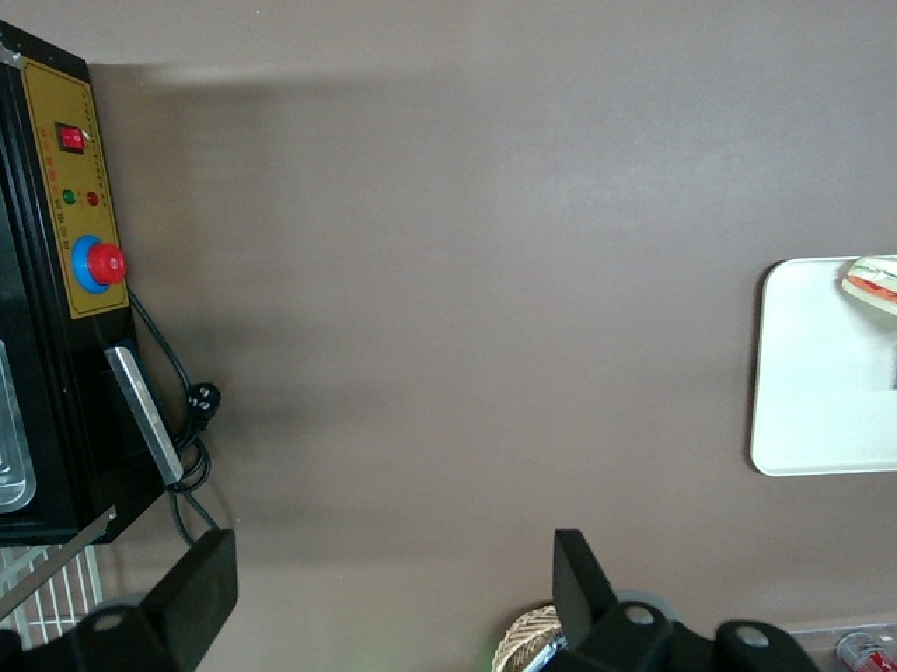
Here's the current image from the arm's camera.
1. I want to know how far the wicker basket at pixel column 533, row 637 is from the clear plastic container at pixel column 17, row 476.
approx. 54.7 cm
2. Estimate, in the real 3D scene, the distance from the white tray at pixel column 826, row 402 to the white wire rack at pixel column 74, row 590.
approx. 90.7 cm
